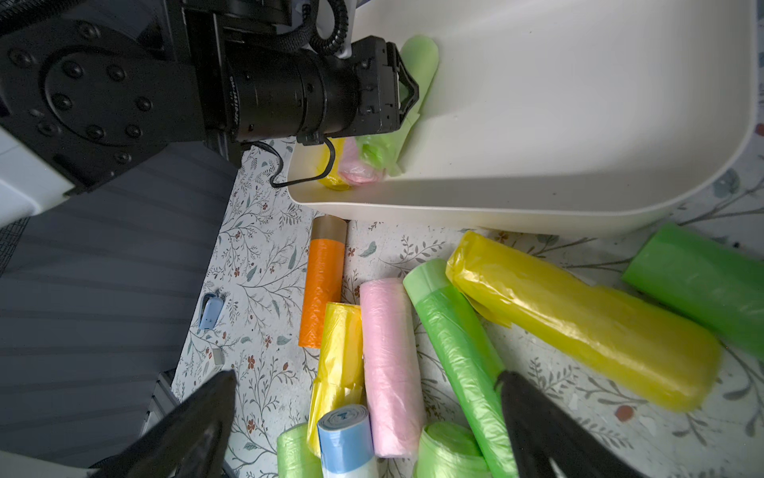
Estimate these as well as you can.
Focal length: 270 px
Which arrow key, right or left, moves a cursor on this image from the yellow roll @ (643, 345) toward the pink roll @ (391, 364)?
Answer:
left
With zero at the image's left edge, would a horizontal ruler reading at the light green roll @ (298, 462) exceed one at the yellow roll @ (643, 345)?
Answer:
no
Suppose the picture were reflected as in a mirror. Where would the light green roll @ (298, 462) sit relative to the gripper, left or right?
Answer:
right
